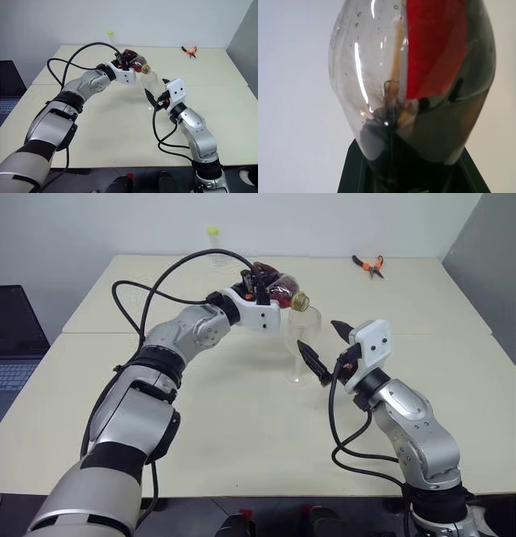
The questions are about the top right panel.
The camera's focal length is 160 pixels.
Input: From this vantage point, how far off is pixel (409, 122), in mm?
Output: 86 mm or so.
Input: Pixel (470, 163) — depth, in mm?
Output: 70 mm or so.
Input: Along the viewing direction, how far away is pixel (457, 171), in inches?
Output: The camera is 2.7 in from pixel (457, 171).
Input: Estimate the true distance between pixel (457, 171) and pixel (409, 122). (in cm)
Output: The distance is about 3.2 cm.
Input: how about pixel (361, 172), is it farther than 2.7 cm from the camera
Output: Yes.
